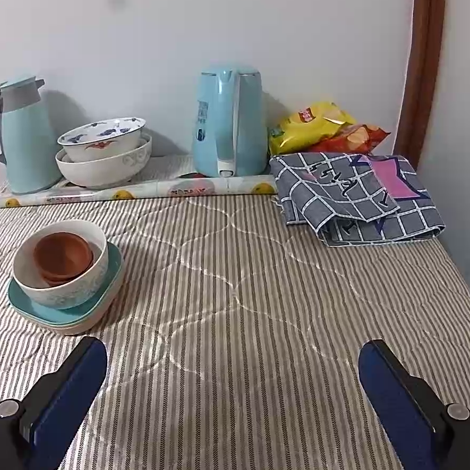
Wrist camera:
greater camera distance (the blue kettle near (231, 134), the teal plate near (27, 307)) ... blue kettle
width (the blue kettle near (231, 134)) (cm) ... 12
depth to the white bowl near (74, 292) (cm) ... 32
